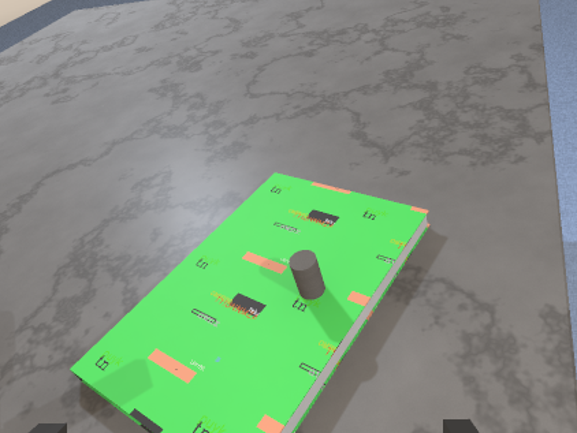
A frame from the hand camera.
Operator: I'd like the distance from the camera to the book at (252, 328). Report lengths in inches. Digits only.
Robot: 13.3
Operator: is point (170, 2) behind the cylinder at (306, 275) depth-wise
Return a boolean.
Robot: true
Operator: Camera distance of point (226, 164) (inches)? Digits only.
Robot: 21.2
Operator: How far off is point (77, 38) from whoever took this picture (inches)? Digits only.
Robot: 43.0
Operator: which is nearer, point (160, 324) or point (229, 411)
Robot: point (229, 411)
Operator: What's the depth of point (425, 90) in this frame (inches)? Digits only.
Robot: 22.0
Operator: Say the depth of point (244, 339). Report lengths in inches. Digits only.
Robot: 13.1
